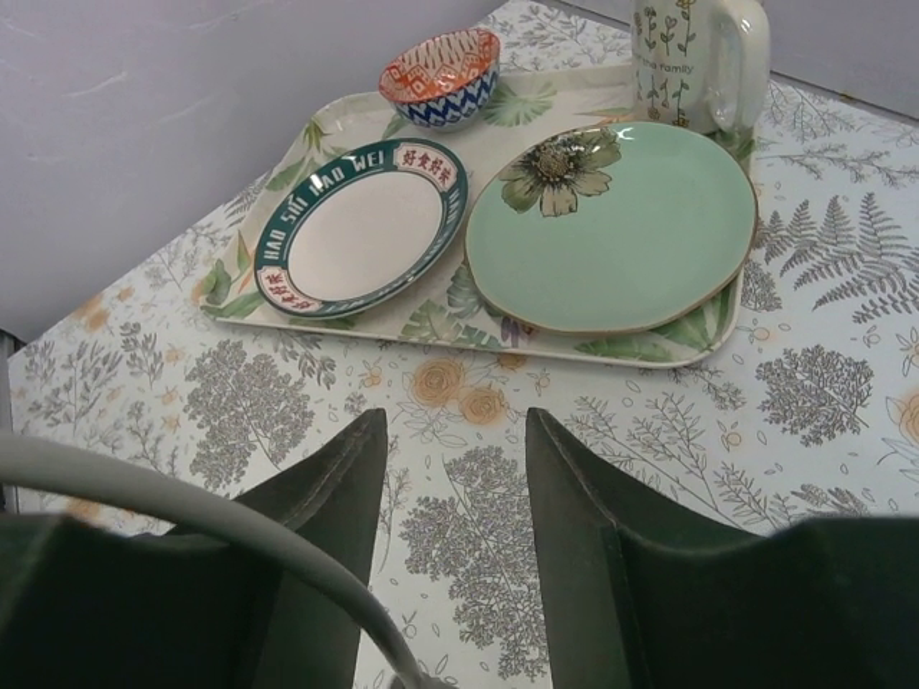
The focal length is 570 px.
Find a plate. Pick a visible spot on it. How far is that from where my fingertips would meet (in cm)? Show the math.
Where the fingertips would meet: at (454, 423), depth ≈ 14.9 cm
Plate: at (610, 228), depth ≈ 40.3 cm
Ahead = object depth - fingertip depth = 40.3 - 14.9 = 25.4 cm
Right of the fingertips ≈ 10.9 cm
Down from the fingertips ≈ -10.6 cm
Total distance = √(ahead² + right² + down²) = √(25.4² + 10.9² + (-10.6)²) = 29.6 cm
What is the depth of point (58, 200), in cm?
56.6
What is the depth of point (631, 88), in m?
0.50
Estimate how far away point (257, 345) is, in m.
0.48
